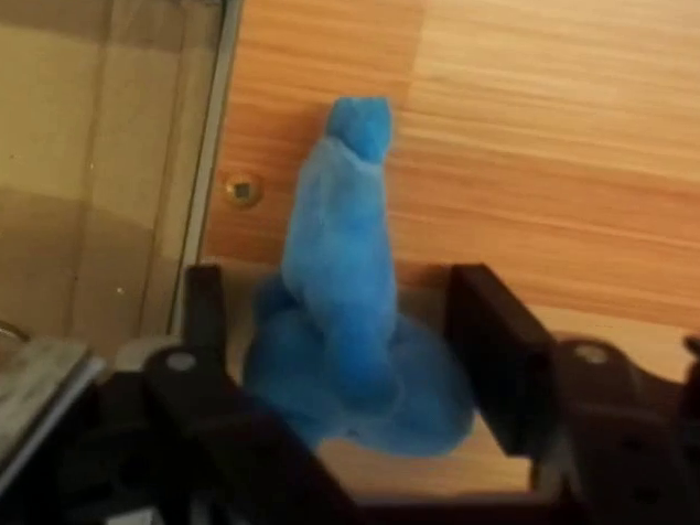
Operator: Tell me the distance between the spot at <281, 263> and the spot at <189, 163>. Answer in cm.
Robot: 10.1 cm
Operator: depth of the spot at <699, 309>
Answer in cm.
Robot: 20.5 cm
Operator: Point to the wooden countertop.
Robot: <570, 53>
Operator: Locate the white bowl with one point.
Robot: I don't see the white bowl anywhere in the frame.
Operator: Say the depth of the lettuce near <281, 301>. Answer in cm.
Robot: I don't see the lettuce anywhere in the frame.
